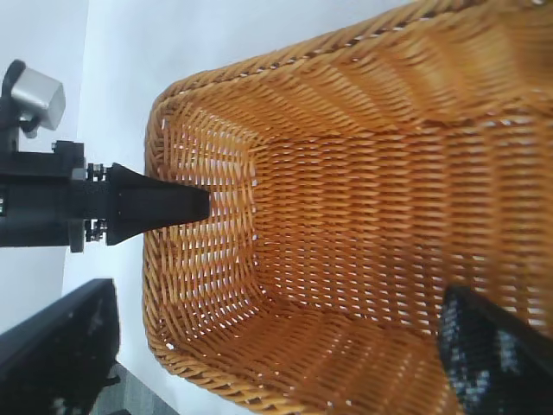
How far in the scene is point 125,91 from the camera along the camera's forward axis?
59.7 centimetres

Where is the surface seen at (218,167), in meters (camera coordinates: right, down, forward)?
(-0.044, -0.025, 0.330)

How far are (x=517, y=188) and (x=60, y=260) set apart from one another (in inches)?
27.12

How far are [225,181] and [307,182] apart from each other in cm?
6.3

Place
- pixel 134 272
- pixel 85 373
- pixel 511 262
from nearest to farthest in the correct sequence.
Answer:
pixel 85 373 → pixel 511 262 → pixel 134 272

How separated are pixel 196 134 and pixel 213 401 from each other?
30.6cm

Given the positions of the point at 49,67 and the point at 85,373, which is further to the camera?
the point at 49,67

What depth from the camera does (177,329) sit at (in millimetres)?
292

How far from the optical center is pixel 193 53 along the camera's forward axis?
1.645ft

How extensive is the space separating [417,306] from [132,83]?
0.471 metres

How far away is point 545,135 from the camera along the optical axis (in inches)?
9.25

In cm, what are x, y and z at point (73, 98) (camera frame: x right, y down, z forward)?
(-30.9, -15.7, 67.5)

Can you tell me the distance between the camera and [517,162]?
0.244 m

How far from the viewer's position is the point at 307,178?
336mm

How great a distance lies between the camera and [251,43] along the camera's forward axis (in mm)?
438

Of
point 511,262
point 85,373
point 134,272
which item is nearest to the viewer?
point 85,373

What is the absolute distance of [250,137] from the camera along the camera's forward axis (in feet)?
1.120

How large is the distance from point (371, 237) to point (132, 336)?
0.407 metres

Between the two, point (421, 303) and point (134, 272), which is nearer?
point (421, 303)

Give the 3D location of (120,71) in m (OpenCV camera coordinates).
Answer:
(-0.214, -0.178, 0.607)

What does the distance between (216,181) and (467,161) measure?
172mm

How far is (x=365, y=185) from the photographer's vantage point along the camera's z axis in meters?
0.307

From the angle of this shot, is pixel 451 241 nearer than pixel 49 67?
Yes
